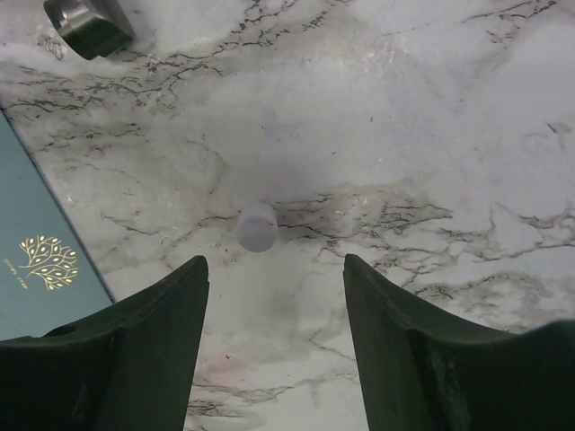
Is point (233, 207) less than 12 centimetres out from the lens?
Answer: nope
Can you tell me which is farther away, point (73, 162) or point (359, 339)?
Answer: point (73, 162)
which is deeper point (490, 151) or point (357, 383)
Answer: point (357, 383)
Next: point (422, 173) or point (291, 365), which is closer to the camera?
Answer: point (422, 173)
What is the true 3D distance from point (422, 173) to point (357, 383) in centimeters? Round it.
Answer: 14 centimetres
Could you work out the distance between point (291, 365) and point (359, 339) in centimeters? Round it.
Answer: 12 centimetres
